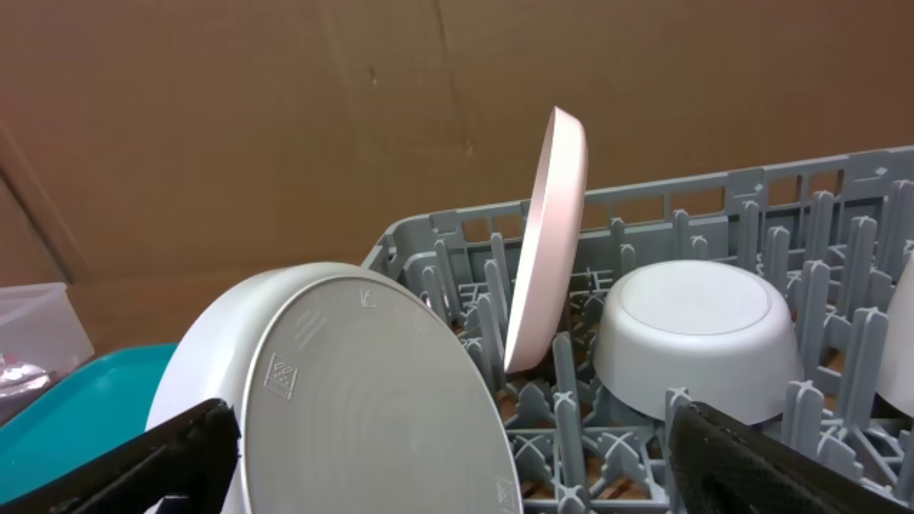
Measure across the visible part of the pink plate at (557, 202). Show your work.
True size ≈ 14.6 cm
Edges: (527, 367), (572, 117)
Size in the image = √((572 - 527)² + (367 - 117)²) = 254 px
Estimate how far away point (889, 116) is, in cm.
47.5
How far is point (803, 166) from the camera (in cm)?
39.5
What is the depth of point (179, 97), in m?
0.663
